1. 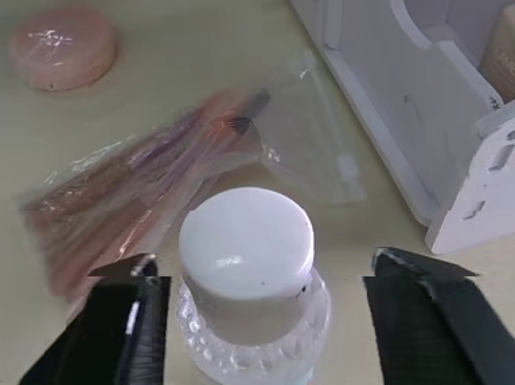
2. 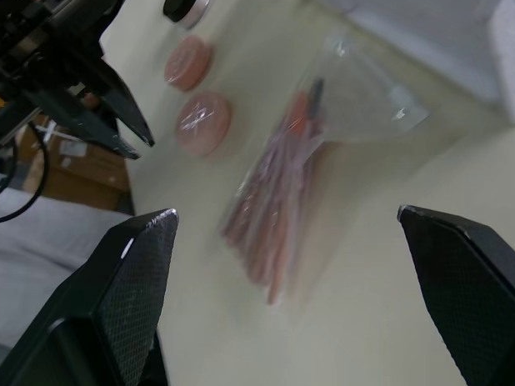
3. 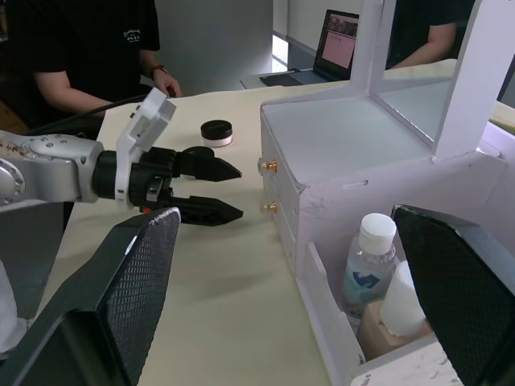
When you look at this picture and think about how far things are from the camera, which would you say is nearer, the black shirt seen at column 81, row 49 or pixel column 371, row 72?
pixel column 371, row 72
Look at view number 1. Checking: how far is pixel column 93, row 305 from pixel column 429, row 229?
about 15 cm
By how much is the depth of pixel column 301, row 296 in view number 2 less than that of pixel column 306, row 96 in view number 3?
19 cm
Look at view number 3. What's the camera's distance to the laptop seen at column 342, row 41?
about 106 cm
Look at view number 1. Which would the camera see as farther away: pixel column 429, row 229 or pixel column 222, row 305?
pixel column 429, row 229
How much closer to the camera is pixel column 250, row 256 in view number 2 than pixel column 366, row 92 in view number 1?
3 cm
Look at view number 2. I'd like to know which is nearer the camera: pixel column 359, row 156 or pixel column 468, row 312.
pixel column 468, row 312
